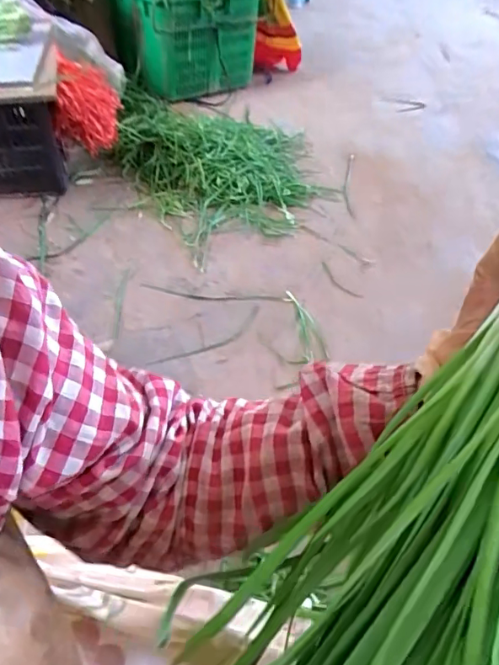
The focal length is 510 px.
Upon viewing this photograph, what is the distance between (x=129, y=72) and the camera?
199.9cm

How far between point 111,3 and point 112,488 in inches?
80.24

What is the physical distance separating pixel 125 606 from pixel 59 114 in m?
1.232

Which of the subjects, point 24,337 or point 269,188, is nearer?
point 24,337

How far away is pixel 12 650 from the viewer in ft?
0.715

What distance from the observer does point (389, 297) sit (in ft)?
4.045

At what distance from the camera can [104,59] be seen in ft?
5.118

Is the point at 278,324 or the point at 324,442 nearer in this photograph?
the point at 324,442

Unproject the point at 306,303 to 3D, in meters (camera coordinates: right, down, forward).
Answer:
(0.135, -0.069, 1.196)

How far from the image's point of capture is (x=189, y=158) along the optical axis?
1461 millimetres

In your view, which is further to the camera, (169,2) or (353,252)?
(169,2)

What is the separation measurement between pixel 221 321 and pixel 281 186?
529 mm

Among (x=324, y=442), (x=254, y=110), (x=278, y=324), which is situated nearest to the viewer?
(x=324, y=442)

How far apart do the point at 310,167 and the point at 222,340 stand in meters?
0.719

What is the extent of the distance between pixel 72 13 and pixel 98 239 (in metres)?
0.905

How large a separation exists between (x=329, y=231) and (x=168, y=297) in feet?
1.571

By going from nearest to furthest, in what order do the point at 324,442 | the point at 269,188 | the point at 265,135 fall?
the point at 324,442 < the point at 269,188 < the point at 265,135

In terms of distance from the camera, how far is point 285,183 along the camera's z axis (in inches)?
57.24

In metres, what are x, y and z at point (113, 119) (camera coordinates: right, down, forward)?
(-0.363, -0.570, 1.349)

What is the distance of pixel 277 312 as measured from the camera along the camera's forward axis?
115.9cm

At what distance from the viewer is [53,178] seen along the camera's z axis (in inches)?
54.26

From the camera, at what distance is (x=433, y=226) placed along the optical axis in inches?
53.15

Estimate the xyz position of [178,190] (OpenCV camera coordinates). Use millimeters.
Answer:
(-199, -396, 1412)
